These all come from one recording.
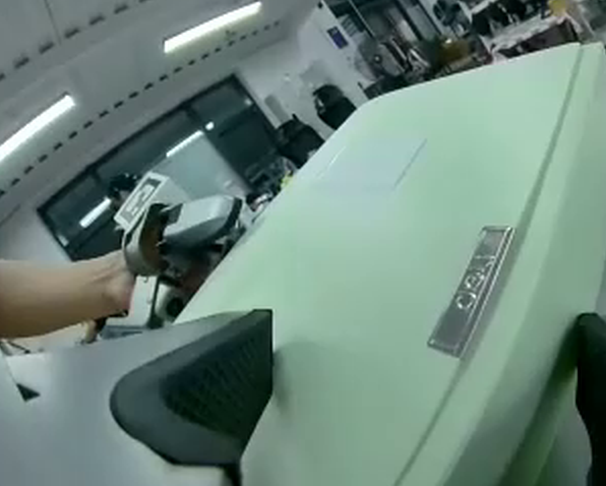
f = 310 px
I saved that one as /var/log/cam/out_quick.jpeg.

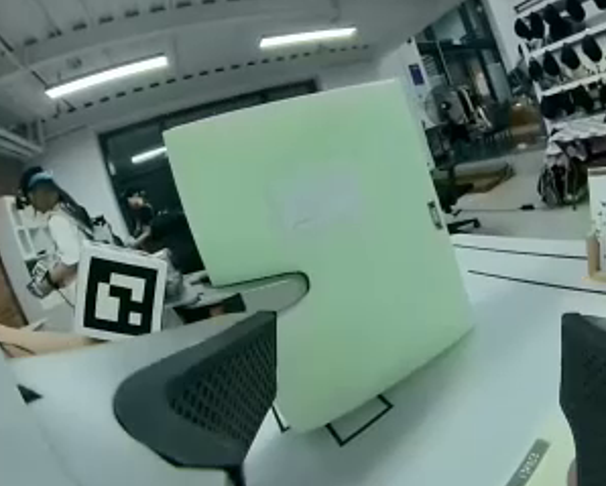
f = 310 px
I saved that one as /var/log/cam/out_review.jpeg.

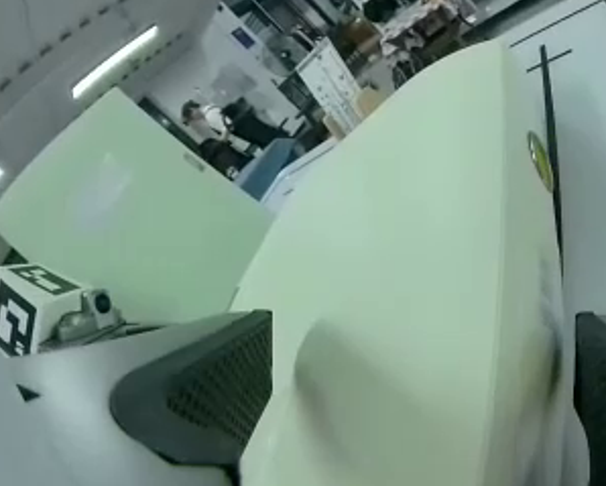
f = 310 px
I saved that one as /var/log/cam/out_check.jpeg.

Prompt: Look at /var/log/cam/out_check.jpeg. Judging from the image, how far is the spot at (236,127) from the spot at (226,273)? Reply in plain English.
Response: Roughly 7.2 ft.

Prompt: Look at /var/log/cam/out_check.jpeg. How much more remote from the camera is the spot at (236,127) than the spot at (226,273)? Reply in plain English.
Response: The gap is 6.3 ft.

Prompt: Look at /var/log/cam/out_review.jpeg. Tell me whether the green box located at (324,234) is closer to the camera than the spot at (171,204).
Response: Yes

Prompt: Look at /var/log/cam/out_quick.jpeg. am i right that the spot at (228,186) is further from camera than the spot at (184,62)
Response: Yes

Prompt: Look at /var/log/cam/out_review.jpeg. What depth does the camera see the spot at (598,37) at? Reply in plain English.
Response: The depth is 4.5 ft.

